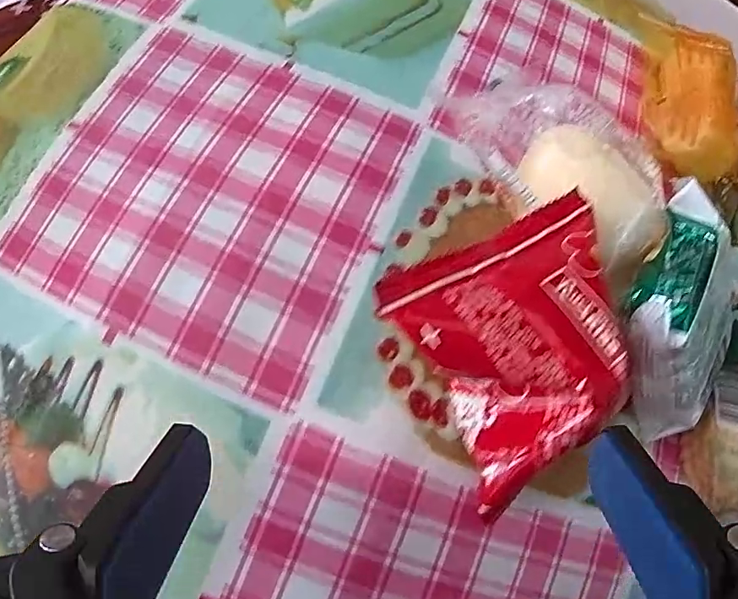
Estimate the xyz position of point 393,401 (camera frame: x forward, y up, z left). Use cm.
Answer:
(15.6, -3.1, -0.7)

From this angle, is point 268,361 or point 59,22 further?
point 59,22

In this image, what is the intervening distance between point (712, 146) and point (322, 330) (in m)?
0.183

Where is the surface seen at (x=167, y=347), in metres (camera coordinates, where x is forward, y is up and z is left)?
(0.151, -0.015, 0.062)

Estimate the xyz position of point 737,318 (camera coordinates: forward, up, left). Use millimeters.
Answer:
(164, -8, -142)

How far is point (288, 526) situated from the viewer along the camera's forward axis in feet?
0.451

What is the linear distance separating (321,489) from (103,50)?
0.196 m

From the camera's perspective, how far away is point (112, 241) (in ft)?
0.524

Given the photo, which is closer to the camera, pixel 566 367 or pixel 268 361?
pixel 566 367

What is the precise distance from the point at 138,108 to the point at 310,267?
9.7cm

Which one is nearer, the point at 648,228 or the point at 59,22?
the point at 648,228

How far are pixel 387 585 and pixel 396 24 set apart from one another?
0.223 m

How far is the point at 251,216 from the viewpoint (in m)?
0.171

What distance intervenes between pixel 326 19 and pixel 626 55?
6.34 inches

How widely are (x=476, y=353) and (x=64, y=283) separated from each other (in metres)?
0.132

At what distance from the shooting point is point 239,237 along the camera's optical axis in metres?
0.167

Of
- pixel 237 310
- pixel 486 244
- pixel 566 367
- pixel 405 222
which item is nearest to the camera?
pixel 566 367

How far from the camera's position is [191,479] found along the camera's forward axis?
0.327 ft

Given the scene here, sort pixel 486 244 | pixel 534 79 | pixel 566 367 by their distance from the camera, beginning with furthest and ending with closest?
pixel 534 79 → pixel 486 244 → pixel 566 367

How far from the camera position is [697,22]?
27.7 centimetres

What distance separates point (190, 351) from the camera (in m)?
0.151

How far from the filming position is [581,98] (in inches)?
6.47

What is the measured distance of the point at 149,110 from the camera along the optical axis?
0.589ft
